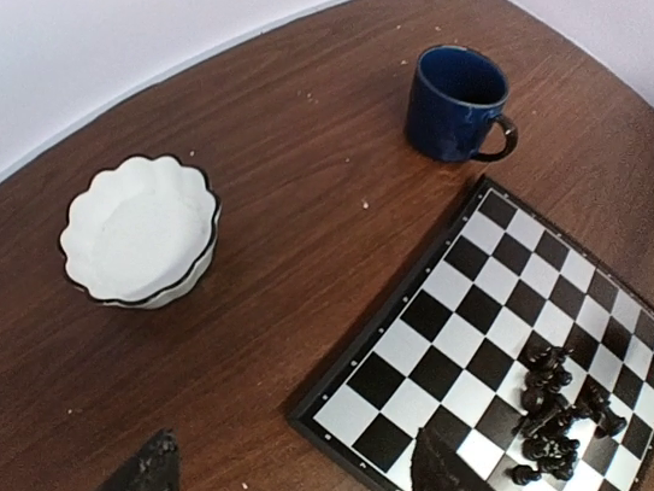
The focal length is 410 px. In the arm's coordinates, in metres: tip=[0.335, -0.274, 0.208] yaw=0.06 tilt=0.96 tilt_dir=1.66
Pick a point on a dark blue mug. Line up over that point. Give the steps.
Dark blue mug: pixel (446, 127)
Spot straight below the gripper: (306, 457)
Error right in the picture ≈ 0.128 m
Error up in the picture ≈ 0.258 m
Picture right, in the arm's axes = (cos(yaw), sin(yaw)) = (cos(0.06), sin(0.06)) = (0.998, 0.060)
Picture up, in the arm's axes = (-sin(yaw), cos(yaw)) = (-0.060, 0.998)
Move = error right × picture right + error up × picture up = 0.128 × (0.998, 0.060) + 0.258 × (-0.060, 0.998) = (0.112, 0.265) m
Goal = tip + move = (0.335, -0.274) + (0.112, 0.265) = (0.447, -0.009) m
Distance to move = √(0.112² + 0.265²) = 0.288 m
Lined up already (within 0.02 m)? 0.288 ≥ 0.02, so no
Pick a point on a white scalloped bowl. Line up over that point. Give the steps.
White scalloped bowl: pixel (139, 238)
Spot straight below the gripper: (306, 457)
Error right in the picture ≈ -0.146 m
Error up in the picture ≈ 0.173 m
Picture right, in the arm's axes = (cos(yaw), sin(yaw)) = (cos(0.06), sin(0.06)) = (0.998, 0.060)
Picture up, in the arm's axes = (-sin(yaw), cos(yaw)) = (-0.060, 0.998)
Move = error right × picture right + error up × picture up = -0.146 × (0.998, 0.060) + 0.173 × (-0.060, 0.998) = (-0.156, 0.164) m
Goal = tip + move = (0.335, -0.274) + (-0.156, 0.164) = (0.179, -0.110) m
Distance to move = √((-0.156)² + 0.164²) = 0.226 m
Lined up already (within 0.02 m)? 0.226 ≥ 0.02, so no
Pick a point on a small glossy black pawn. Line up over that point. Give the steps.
Small glossy black pawn: pixel (524, 475)
Spot straight below the gripper: (306, 457)
Error right in the picture ≈ 0.158 m
Error up in the picture ≈ -0.029 m
Picture right, in the arm's axes = (cos(yaw), sin(yaw)) = (cos(0.06), sin(0.06)) = (0.998, 0.060)
Picture up, in the arm's axes = (-sin(yaw), cos(yaw)) = (-0.060, 0.998)
Move = error right × picture right + error up × picture up = 0.158 × (0.998, 0.060) + (-0.029) × (-0.060, 0.998) = (0.159, -0.019) m
Goal = tip + move = (0.335, -0.274) + (0.159, -0.019) = (0.494, -0.293) m
Distance to move = √(0.159² + (-0.019)²) = 0.160 m
Lined up already (within 0.02 m)? 0.160 ≥ 0.02, so no
